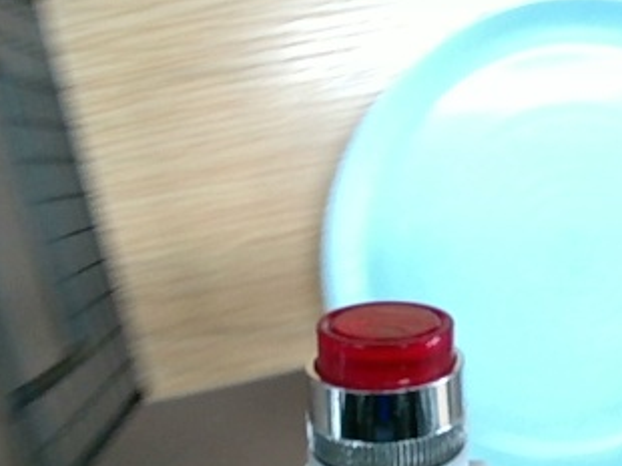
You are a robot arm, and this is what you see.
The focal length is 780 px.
The basket at column 1, row 282 vs the spot at column 384, row 177, which is nearer the lens? Answer in JSON. -> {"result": "spot at column 384, row 177"}
Nearer to camera: the spot at column 596, row 21, or the red button at column 384, row 444? Answer in JSON. -> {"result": "red button at column 384, row 444"}
Camera distance of the pale blue plate at column 580, row 252 in centimetres? A rough figure will do. Answer in JSON. -> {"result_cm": 28}
Does the gap between the lens and the spot at column 362, row 159 exceed 20 centimetres? Answer in JSON. -> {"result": true}
From the camera's point of view, is the spot at column 430, row 231 more than 60 centimetres away? Answer in JSON. -> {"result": false}
What's the camera's distance to the spot at column 47, row 356 in centimetres? A rough figure will do. Answer in JSON. -> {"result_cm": 46}
